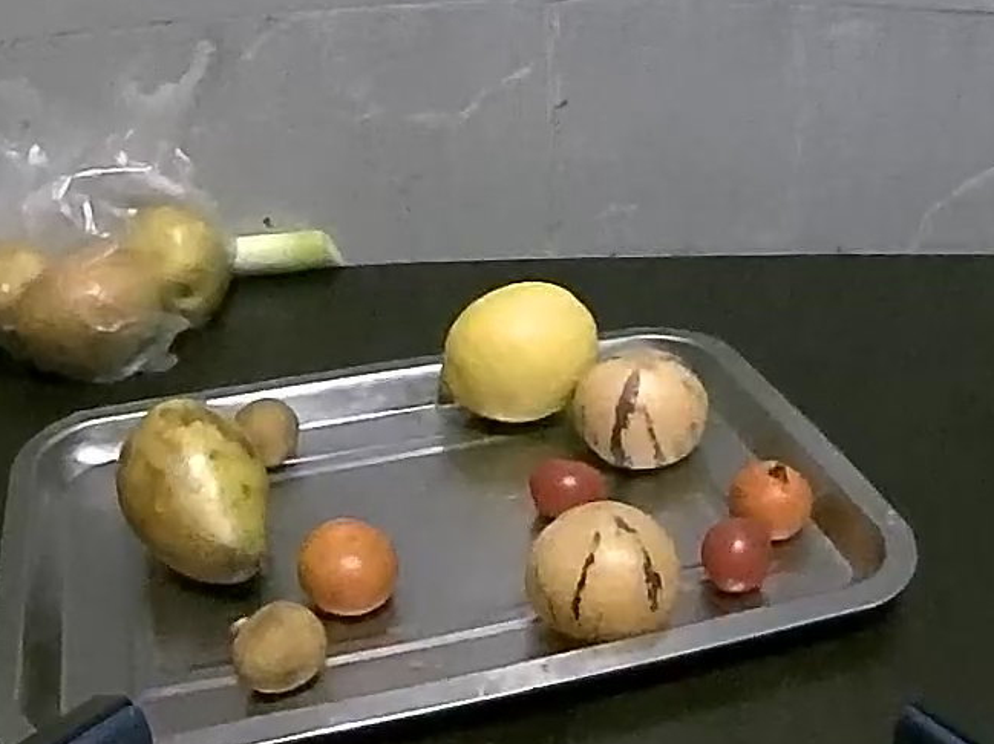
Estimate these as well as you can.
Q1. In a NumPy image array indexed as img[row, col] with row 0 at the top, is the row index of the pear larger than that of the lemon?
A1. Yes.

Q2. If the photo were rotated 90 degrees clockwise, which would be further left: the striped round fruit seen at (x=640, y=412) or the orange tomato seen at (x=349, y=565)?
A2. The orange tomato.

Q3. Scanning the image right to left, which of the pear or the striped round fruit seen at (x=640, y=412) would the arm reach last?
A3. The pear.

Q4. In a horizontally flipped copy of this photo, which side would the orange tomato seen at (x=349, y=565) be on compared with the pear, left or right?
A4. Left.

Q5. The arm must reach the orange tomato seen at (x=349, y=565), starting from the striped round fruit seen at (x=640, y=412); which direction across the image is that, left or right?
A5. Left.

